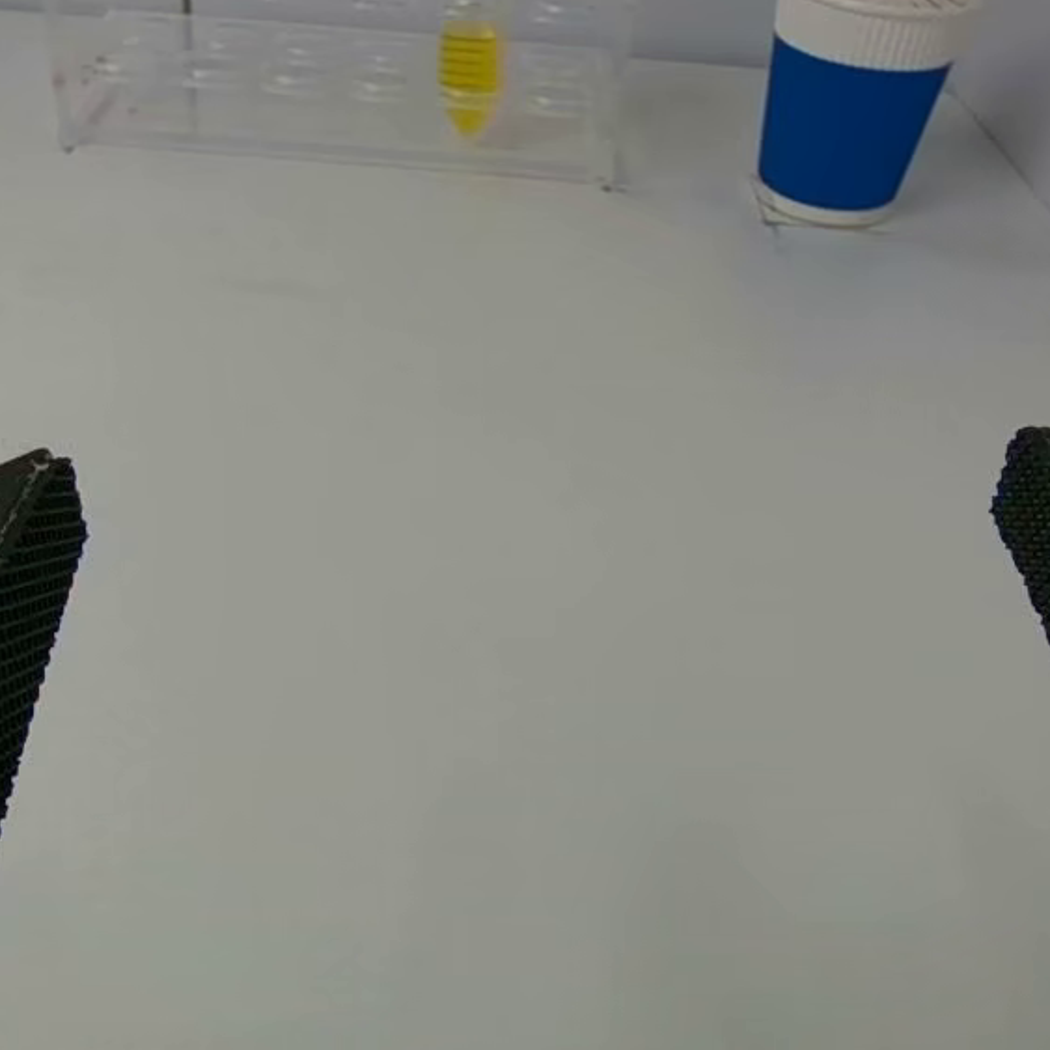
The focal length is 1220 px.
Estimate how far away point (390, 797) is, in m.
0.262
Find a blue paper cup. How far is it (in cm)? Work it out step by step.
Location: (862, 58)
Opposite edges: (769, 80), (934, 99)
Size in the image = √((934 - 769)² + (99 - 80)²) = 166 px
Actual size ≈ 6.3 cm
Depth = focal length × actual size / size in the image = 1220 × 6.3 / 166 = 46.3 cm
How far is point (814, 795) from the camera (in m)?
0.269
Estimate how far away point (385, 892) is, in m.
0.243
